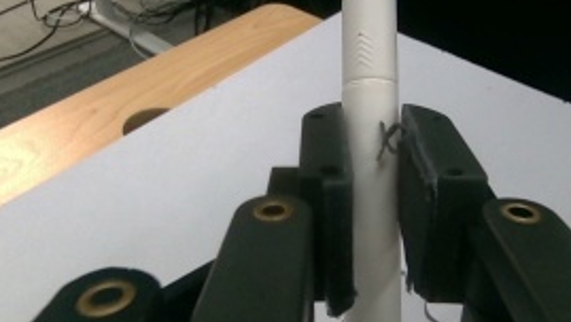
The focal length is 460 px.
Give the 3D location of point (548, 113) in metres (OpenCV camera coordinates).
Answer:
(0.232, -0.043, 0.385)

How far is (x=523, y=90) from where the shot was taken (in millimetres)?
411

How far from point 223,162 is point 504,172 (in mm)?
206

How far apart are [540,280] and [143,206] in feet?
0.91

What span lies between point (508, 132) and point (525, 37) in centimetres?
51.6

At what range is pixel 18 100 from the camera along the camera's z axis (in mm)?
1478

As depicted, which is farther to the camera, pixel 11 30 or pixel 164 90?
pixel 11 30

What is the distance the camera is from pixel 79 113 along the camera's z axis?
1.335ft

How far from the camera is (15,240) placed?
28.4 centimetres

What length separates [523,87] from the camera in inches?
16.26

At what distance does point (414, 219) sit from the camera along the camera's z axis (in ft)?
0.29

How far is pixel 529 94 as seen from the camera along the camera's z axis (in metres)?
0.41

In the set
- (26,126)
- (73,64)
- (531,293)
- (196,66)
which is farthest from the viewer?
(73,64)

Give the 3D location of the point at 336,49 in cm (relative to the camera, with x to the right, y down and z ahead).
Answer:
(5.1, -10.9, 45.6)

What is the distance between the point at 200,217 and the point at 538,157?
10.12 inches

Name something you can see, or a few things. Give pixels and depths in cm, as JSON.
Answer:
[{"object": "pen", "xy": [372, 157], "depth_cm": 10.4}]

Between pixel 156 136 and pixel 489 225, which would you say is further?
pixel 156 136

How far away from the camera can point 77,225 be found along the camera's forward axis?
29.3cm
